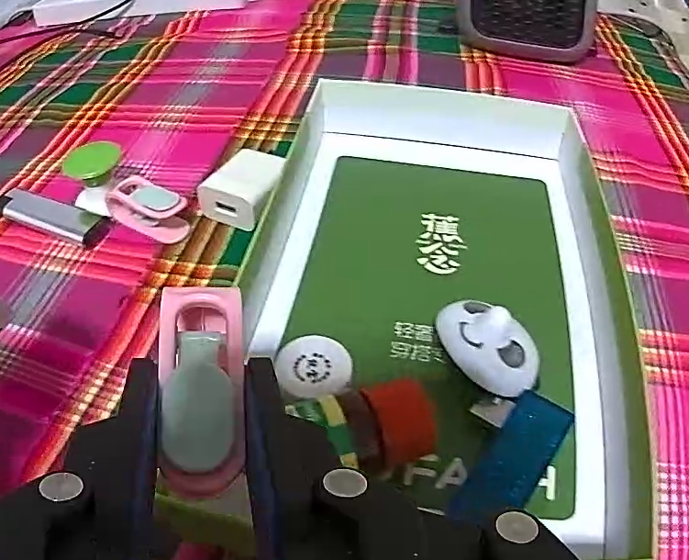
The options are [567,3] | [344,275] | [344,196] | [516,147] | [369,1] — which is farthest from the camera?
[369,1]

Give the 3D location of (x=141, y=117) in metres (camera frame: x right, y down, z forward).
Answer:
(-0.134, -0.110, 0.352)

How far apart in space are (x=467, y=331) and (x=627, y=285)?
2.61 inches

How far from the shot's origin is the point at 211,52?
0.428m

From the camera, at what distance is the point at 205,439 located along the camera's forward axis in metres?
0.104

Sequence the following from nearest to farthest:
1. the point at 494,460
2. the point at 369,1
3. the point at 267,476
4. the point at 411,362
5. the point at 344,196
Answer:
the point at 267,476 → the point at 494,460 → the point at 411,362 → the point at 344,196 → the point at 369,1

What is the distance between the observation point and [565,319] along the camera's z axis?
0.753 feet

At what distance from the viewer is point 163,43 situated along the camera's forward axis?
0.442 m

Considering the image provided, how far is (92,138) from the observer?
33.6cm

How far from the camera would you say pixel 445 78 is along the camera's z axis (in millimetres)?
385

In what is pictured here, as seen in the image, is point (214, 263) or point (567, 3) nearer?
point (214, 263)

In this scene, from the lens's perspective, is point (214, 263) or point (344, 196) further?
point (344, 196)

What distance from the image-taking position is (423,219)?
0.894 feet

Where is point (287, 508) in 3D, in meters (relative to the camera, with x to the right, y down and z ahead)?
(-0.007, 0.034, 0.079)

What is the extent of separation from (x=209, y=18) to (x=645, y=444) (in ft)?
1.637

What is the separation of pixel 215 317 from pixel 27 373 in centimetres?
13.2

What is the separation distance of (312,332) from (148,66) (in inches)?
12.09

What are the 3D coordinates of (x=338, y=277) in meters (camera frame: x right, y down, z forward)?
(-0.003, -0.001, 0.245)

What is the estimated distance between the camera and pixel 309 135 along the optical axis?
0.938 feet

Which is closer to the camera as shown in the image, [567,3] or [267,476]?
[267,476]

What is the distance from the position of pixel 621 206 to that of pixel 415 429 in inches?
7.85

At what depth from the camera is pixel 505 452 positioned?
172 mm
